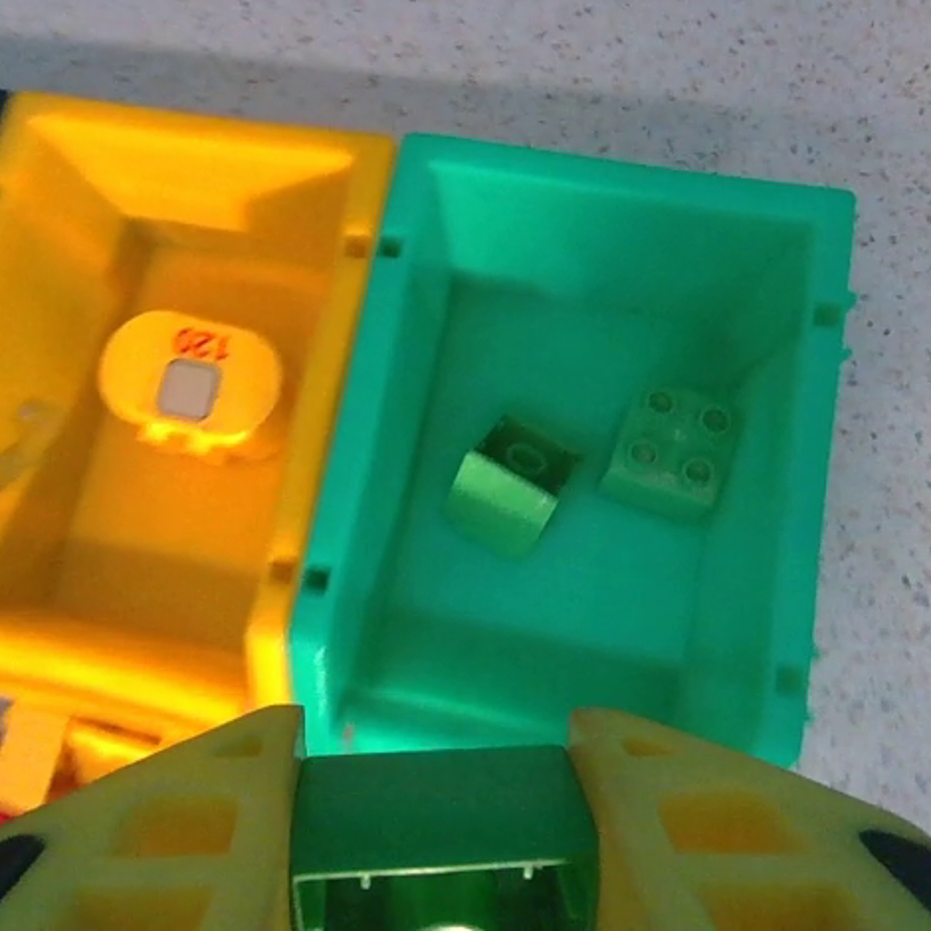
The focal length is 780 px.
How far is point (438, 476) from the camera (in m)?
0.27
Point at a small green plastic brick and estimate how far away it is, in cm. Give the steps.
Location: (676, 444)
Edges: (652, 510), (696, 392)
Size in pixels = sqrt((696 - 652)**2 + (510 - 392)**2) = 126 px
True size ~ 4.0 cm
Distance = focal length * true size / size in pixels = 780 * 4.0 / 126 = 24.8 cm
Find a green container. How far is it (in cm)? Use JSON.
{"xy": [640, 311], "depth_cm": 26.0}
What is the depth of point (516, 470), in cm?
24.5
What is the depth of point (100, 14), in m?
0.33
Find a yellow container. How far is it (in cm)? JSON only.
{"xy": [86, 569], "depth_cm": 27.5}
